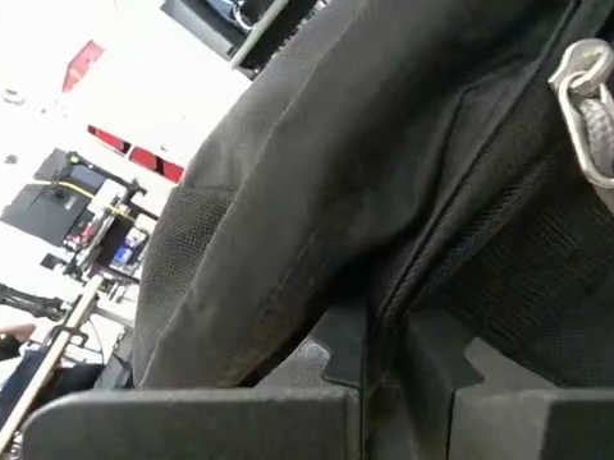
> Which one is deeper in the image, the spot at (187, 322) or the spot at (444, 54)?
The spot at (187, 322)
> Distance from camera to the spot at (53, 225) minus distance to the spot at (191, 377): what is it (mm)? No need to be exact.
2579 mm
> The spot at (493, 306) — depth (mm)? No need to be exact.
104 mm
> Estimate the distance from the camera to the spot at (261, 346). In mm, please. No need to be exact.
111 mm
> Say the depth of the spot at (211, 363). In mm, please. No need to be exact.
115 mm
